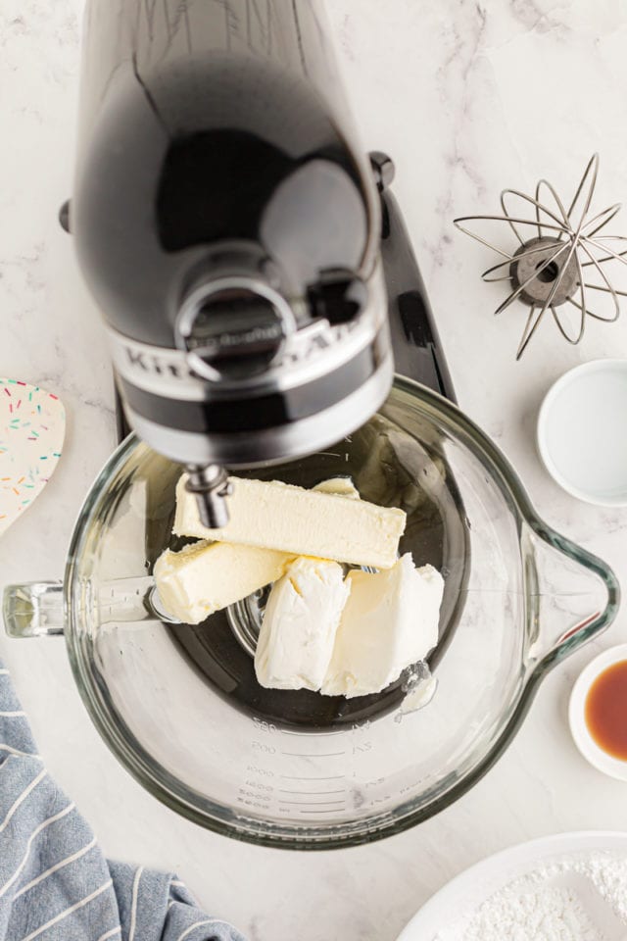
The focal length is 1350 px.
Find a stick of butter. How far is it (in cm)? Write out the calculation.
Pixel: (300, 522)
Edges: (176, 505), (400, 536)
Size in pixels = sqrt((400 - 176)^2 + (536 - 505)^2) = 226 px
True size: about 11.8 cm
Depth = focal length * true size / size in pixels = 1350 * 11.8 / 226 = 70.5 cm
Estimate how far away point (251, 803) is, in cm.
74.8
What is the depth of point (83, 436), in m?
0.833
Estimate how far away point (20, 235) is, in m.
0.821
